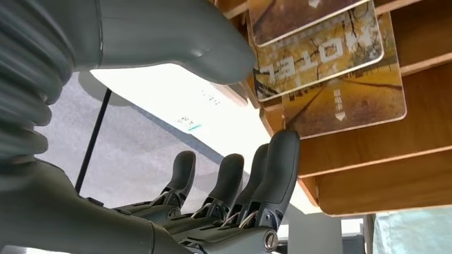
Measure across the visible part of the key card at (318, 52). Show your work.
Actual size ≈ 5.4 cm
Opposite edges: (255, 77), (378, 29)
Size in the image = √((378 − 255)² + (77 − 29)²) = 132 px
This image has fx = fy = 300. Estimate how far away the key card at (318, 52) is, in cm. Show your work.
Depth = focal length × actual size ÷ size in the image = 300 × 5.4 ÷ 132 = 12.3 cm
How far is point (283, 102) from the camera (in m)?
0.154
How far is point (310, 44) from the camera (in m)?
0.126
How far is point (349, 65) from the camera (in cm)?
11.9
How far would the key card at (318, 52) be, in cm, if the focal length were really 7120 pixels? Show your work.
Depth = focal length × actual size ÷ size in the image = 7120 × 5.4 ÷ 132 = 291.3 cm
